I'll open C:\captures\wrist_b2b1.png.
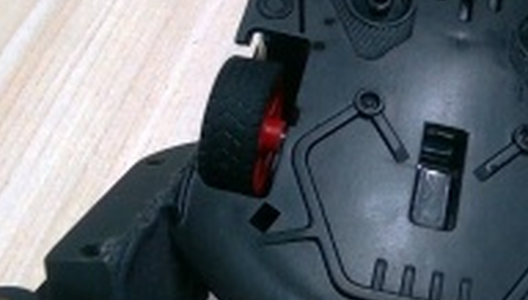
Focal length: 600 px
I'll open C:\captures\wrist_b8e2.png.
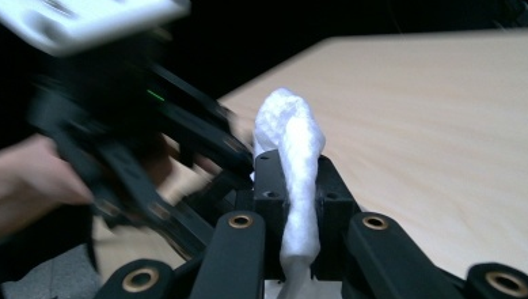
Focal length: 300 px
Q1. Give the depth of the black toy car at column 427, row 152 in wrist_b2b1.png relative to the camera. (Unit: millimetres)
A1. Roughly 78 mm.

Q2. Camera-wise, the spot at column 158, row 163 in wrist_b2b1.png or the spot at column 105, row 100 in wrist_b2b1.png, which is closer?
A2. The spot at column 158, row 163 in wrist_b2b1.png is nearer.

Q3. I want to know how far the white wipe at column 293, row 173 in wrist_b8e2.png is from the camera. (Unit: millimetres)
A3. Looks like 88 mm.

